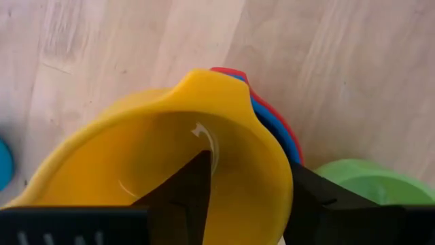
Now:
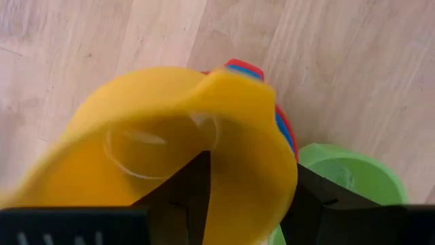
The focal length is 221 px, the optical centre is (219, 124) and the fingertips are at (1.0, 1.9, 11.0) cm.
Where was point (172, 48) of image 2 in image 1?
[204, 64]
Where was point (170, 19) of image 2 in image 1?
[203, 36]
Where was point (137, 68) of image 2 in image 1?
[169, 84]
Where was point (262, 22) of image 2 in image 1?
[297, 37]
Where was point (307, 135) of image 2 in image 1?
[344, 154]
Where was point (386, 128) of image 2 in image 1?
out of view
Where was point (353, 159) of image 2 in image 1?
[389, 178]
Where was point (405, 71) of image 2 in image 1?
out of view
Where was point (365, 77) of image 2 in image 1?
[412, 92]
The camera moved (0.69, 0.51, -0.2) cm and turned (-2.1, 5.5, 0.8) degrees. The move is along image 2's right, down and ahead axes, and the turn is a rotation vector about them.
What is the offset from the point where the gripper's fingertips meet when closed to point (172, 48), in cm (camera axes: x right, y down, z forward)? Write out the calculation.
Same point in image 1: (204, 64)
Lens distortion: small
Without the rotation = (204, 64) rotated by (2.1, -5.5, -0.8) degrees = (181, 55)
Disparity in x = 181 − 172 = 9 px, too small to triangulate
Depth by eye ≈ 14.8 cm
Right of the camera = (x − centre x) × depth / focal length = (172 − 219) × 14.8 / 221 = -3.1 cm
Down from the camera = (y − centre y) × depth / focal length = (48 − 124) × 14.8 / 221 = -5.1 cm
From the fingertips = (right, down, depth) − fingertips = (-3.1, -5.1, 14.8) − (1.0, 1.9, 11.0) = (-4.1, -7.0, 3.8) cm
Between the fingers? no
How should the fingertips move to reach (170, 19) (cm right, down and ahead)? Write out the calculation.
Same point in image 1: (203, 36)
Lens distortion: small
Without the rotation = (203, 36) rotated by (2.1, -5.5, -0.8) degrees = (180, 26)
Disparity in x = 180 − 170 = 10 px
Pixels from centre = 180 − 219 = -39 px
Depth = (focal length × move right − pixels from centre × move ahead) / disparity = (221 × 0.69 − (-39) × (-0.2)) / 10 = (152.49 − 7.8) / 10 = 144.69 / 10 = 14.5 cm
Right of the camera = (x − centre x) × depth / focal length = (170 − 219) × 14.5 / 221 = -3.2 cm
Down from the camera = (y − centre y) × depth / focal length = (19 − 124) × 14.5 / 221 = -6.9 cm
From the fingertips = (right, down, depth) − fingertips = (-3.2, -6.9, 14.5) − (1.0, 1.9, 11.0) = (-4.2, -8.8, 3.5) cm
Between the fingers? no
